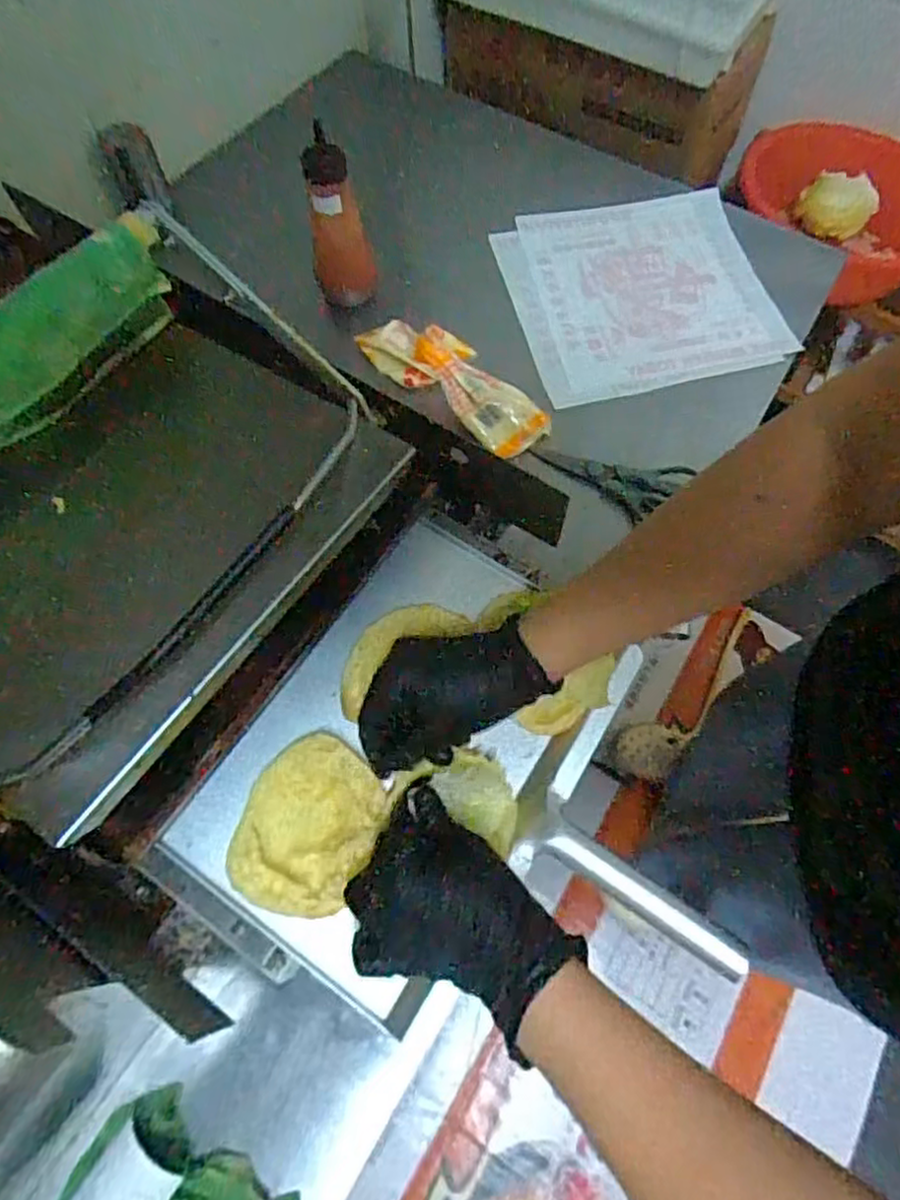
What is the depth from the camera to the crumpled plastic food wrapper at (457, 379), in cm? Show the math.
Opposite edges: (378, 327), (540, 442)
Physical size parallel to the image plane ≈ 21.3 cm
Size in the image = √((540 - 378)² + (442 - 327)²) = 199 px
Focal length ≈ 670 px
Distance from the camera = focal length × physical size / size in the image = 670 × 21.3 / 199 = 71.7 cm
